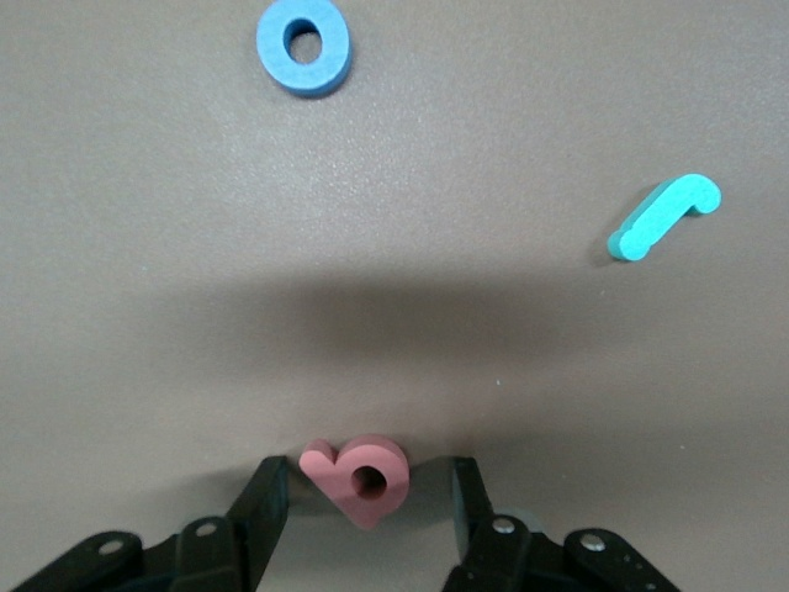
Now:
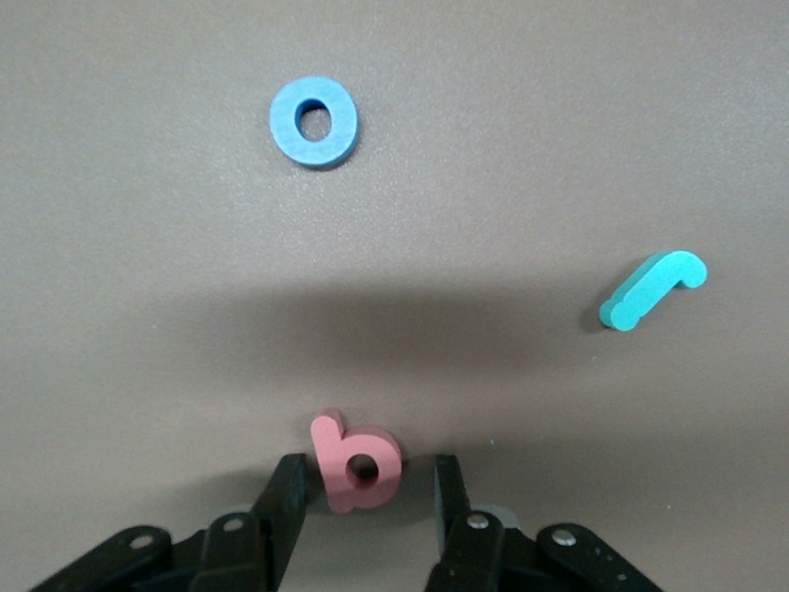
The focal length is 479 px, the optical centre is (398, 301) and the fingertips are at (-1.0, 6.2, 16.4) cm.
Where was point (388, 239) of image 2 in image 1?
[386, 171]
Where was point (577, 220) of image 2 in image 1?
[583, 146]
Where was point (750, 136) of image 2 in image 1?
[766, 52]
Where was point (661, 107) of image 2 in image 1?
[670, 22]
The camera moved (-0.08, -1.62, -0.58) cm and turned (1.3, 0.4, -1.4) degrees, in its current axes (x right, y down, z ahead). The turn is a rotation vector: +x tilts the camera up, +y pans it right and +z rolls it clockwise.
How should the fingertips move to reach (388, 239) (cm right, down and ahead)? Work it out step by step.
Match in image 1: (386, 171)
Lens distortion: small
Corrected for the turn = (386, 171) rotated by (-1.3, -0.4, 1.4) degrees = (386, 182)
Parallax in y = 182 − 239 = -57 px
Pixels from centre = 182 − 301 = -119 px
Depth = (focal length × move down − pixels from centre × move ahead) ÷ parallax = (479 × (-1.62) − (-119) × (-0.58)) ÷ (-57) = (-775.98 − 69.02) ÷ (-57) = -845 ÷ (-57) = 14.8 cm
Right of the camera = (x − centre x) × depth ÷ focal length = (388 − 398) × 14.8 ÷ 479 = -0.3 cm
Down from the camera = (y − centre y) × depth ÷ focal length = (239 − 301) × 14.8 ÷ 479 = -1.9 cm
From the fingertips = (right, down, depth) − fingertips = (-0.3, -1.9, 14.8) − (-1.0, 6.2, 16.4) = (0.7, -8.1, -1.6) cm
If I closed now, would that point be between the fingertips? no
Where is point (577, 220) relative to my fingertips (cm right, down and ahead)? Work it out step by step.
Match in image 1: (583, 146)
Lens distortion: small
Corrected for the turn = (583, 146) rotated by (-1.3, -0.4, 1.4) degrees = (581, 163)
Parallax in y = 163 − 220 = -57 px
Pixels from centre = 163 − 301 = -138 px
Depth = (focal length × move down − pixels from centre × move ahead) ÷ parallax = (479 × (-1.62) − (-138) × (-0.58)) ÷ (-57) = (-775.98 − 80.04) ÷ (-57) = -856.02 ÷ (-57) = 15.0 cm
Right of the camera = (x − centre x) × depth ÷ focal length = (577 − 398) × 15.0 ÷ 479 = 5.6 cm
Down from the camera = (y − centre y) × depth ÷ focal length = (220 − 301) × 15.0 ÷ 479 = -2.5 cm
From the fingertips = (right, down, depth) − fingertips = (5.6, -2.5, 15.0) − (-1.0, 6.2, 16.4) = (6.6, -8.7, -1.4) cm
If I closed now, would that point be between the fingertips? no
